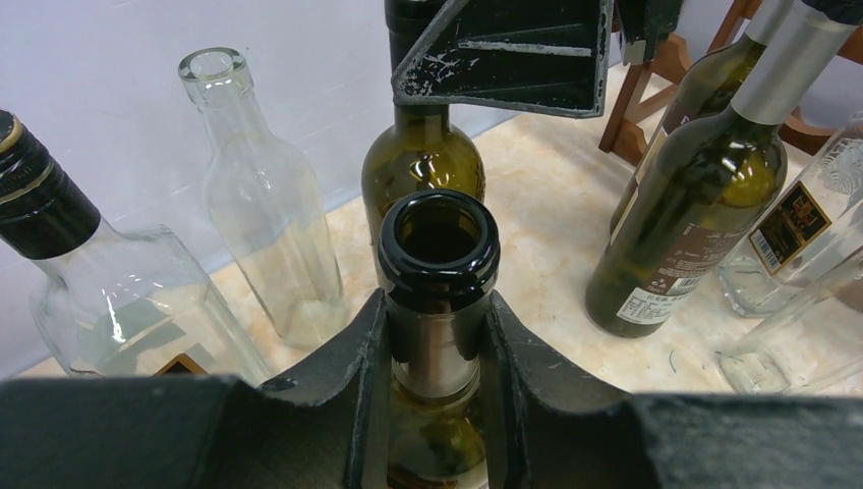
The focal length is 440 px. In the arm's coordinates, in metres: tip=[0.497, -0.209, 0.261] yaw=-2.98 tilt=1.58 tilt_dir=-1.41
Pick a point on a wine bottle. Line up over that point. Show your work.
Wine bottle: at (438, 239)
Going straight down, the gripper lands at: (438, 301)
Error right in the picture ≈ 0.000 m
Error up in the picture ≈ -0.007 m (as if seen from straight overhead; perspective puts the point's pixel above the landing spot)
Picture right, in the arm's axes = (cos(yaw), sin(yaw)) = (cos(-2.98), sin(-2.98)) = (-0.987, -0.161)
Picture up, in the arm's axes = (-sin(yaw), cos(yaw)) = (0.161, -0.987)
Move = error right · picture right + error up · picture up = 0.000 · (-0.987, -0.161) + (-0.007) · (0.161, -0.987) = (-0.001, 0.007) m
New position = tip + move = (0.497, -0.209) + (-0.001, 0.007) = (0.496, -0.202) m
Distance to move = √((-0.001)² + 0.007²) = 0.007 m
Lined up before the move (within 0.02 m)? 0.007 < 0.02, so yes
